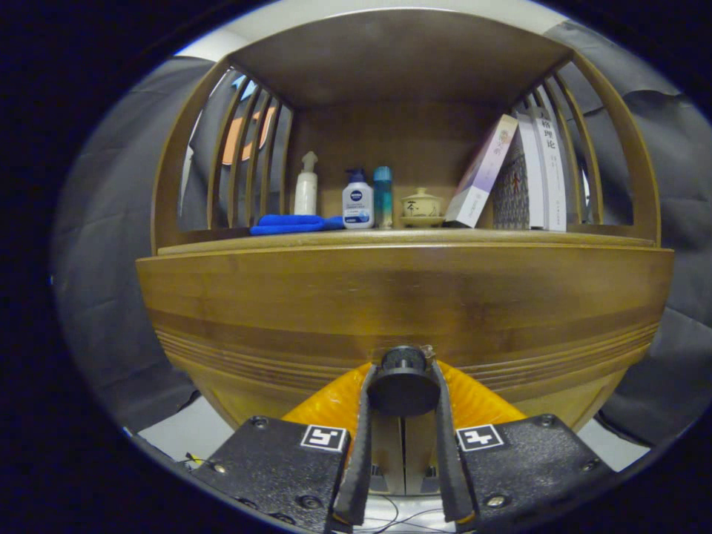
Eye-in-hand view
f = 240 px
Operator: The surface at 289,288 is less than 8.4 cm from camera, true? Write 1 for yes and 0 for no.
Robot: 0
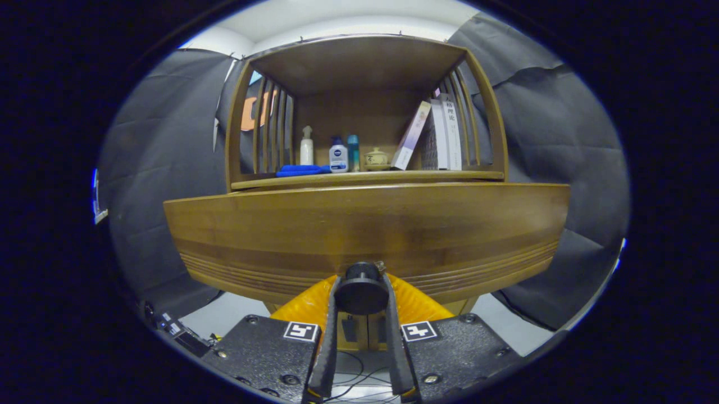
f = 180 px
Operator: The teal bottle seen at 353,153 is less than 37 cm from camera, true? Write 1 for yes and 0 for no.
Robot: 0
